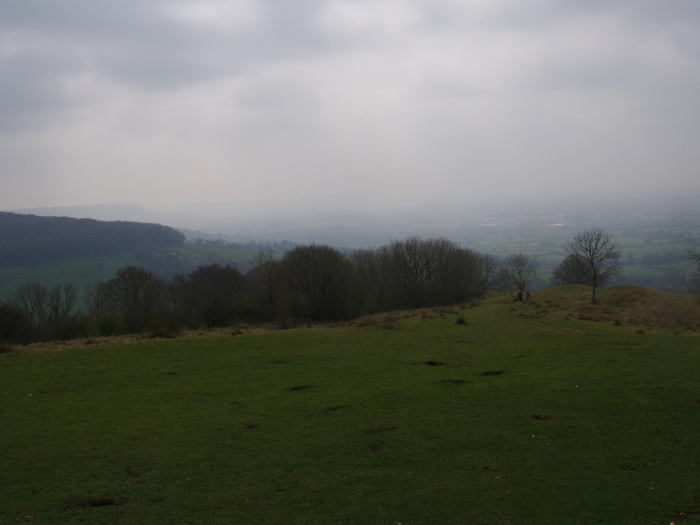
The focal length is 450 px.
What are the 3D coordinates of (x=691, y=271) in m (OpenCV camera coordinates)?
(56.92, 1.61, 74.36)

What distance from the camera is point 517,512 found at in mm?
6746

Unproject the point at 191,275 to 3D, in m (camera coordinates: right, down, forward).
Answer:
(-27.35, 2.22, 76.91)

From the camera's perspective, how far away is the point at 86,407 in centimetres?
1367

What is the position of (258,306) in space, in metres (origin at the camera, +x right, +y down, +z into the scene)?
(-10.09, 4.85, 49.11)

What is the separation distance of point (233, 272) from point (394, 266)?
25988mm

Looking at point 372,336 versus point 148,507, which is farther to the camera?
point 372,336

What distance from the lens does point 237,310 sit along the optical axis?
46.3 m

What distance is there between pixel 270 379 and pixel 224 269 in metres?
59.4

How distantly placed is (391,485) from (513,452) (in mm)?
2917

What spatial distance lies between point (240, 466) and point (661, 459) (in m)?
8.21

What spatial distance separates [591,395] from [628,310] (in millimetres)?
29869

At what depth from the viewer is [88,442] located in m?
10.6

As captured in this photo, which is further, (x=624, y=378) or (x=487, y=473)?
(x=624, y=378)

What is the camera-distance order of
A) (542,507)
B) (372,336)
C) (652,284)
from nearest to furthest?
(542,507)
(372,336)
(652,284)

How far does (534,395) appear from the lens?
43.4 ft

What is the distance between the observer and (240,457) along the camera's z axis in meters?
9.42

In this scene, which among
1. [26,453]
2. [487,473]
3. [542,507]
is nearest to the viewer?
[542,507]

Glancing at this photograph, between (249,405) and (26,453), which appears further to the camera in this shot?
(249,405)

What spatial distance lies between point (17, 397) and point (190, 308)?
120 ft

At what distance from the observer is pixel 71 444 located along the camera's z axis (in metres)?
10.5

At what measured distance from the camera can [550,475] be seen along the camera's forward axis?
807 cm

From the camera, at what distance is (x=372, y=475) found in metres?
8.30
